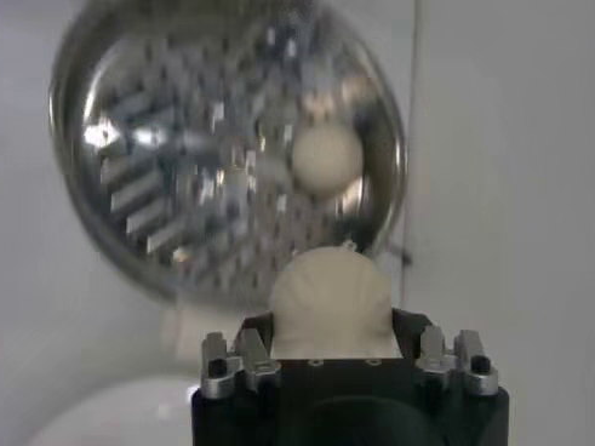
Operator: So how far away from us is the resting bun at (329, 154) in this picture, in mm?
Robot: 390 millimeters
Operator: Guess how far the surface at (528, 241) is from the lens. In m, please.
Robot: 0.442 meters
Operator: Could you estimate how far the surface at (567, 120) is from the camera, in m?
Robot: 0.432 meters
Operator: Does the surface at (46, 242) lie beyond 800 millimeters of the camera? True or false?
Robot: false
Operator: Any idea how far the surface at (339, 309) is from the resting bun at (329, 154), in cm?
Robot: 20.9 centimeters
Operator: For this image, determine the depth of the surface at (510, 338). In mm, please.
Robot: 433 millimeters
